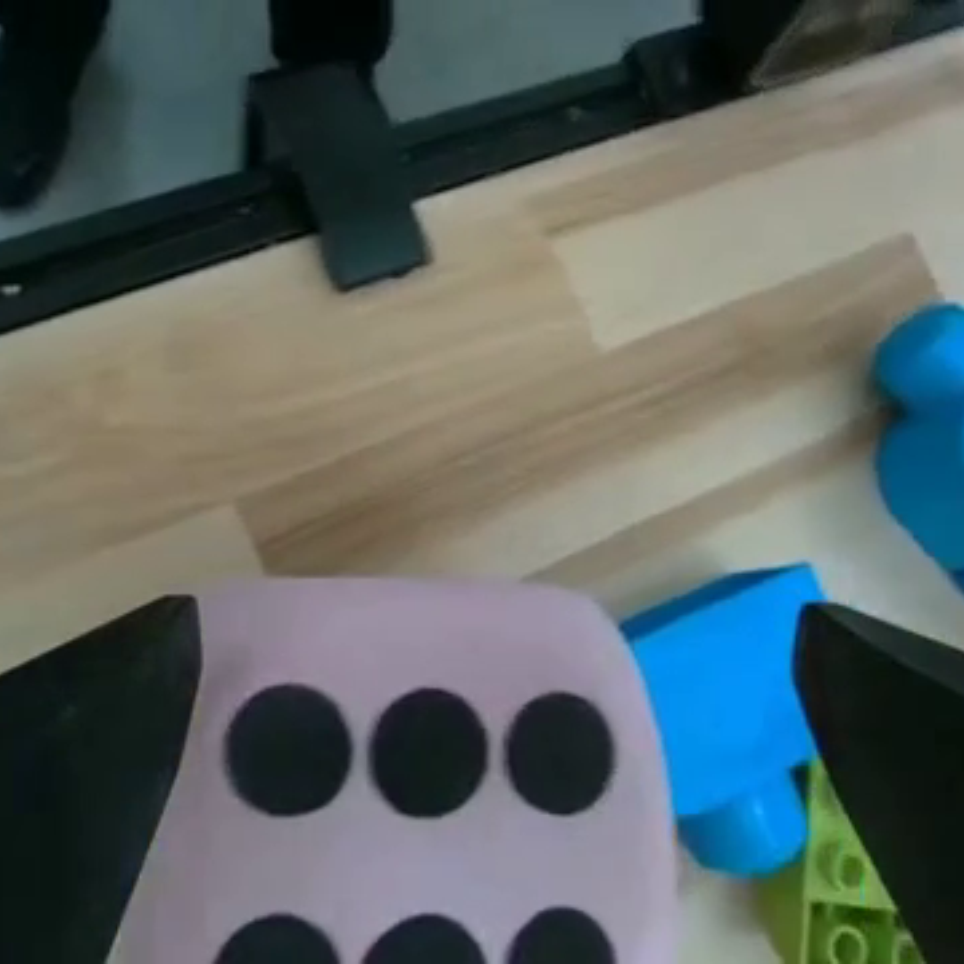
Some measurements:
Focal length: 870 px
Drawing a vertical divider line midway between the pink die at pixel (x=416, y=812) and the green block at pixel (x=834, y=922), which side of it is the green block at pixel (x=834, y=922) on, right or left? right
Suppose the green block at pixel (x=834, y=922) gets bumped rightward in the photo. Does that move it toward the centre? no
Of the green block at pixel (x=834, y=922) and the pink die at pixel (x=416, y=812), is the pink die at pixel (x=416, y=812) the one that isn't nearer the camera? no
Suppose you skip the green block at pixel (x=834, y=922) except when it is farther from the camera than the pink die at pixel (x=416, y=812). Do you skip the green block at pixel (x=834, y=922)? no
